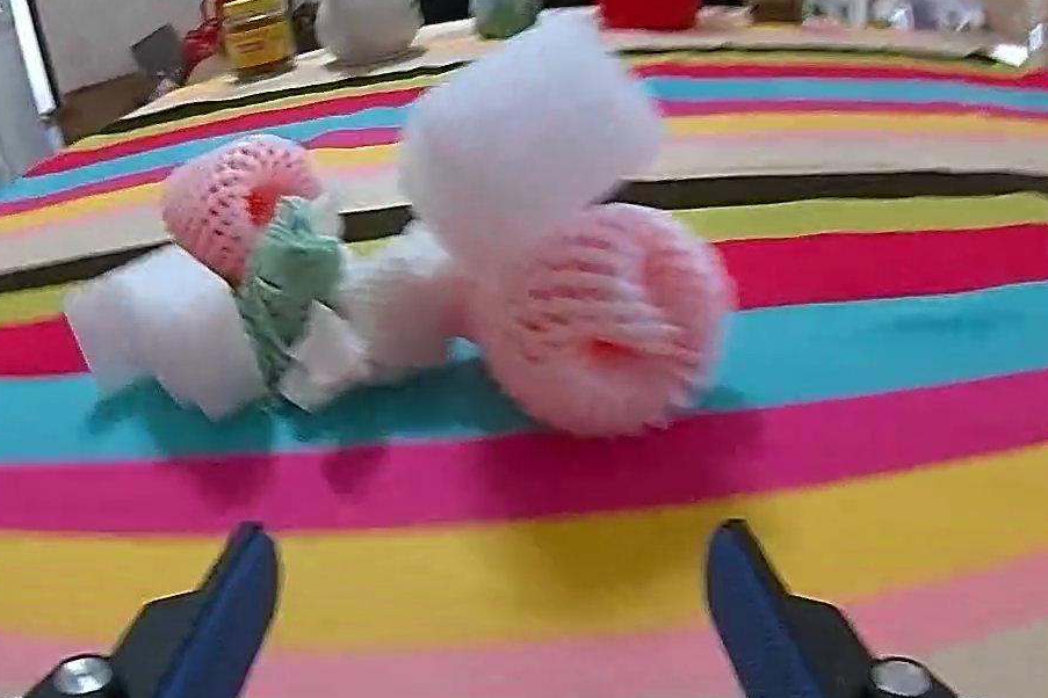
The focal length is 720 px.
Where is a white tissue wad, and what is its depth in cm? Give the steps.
Location: (528, 135)
Edges: (472, 64), (572, 214)
Span in pixels = √((572 - 472)² + (214 - 64)²) = 180 px
True span ≈ 5.1 cm
Distance from the camera = focal length · true span / span in pixels = 720 · 5.1 / 180 = 20.4 cm
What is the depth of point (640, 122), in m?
0.193
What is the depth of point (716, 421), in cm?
24.4
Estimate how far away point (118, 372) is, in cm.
28.9
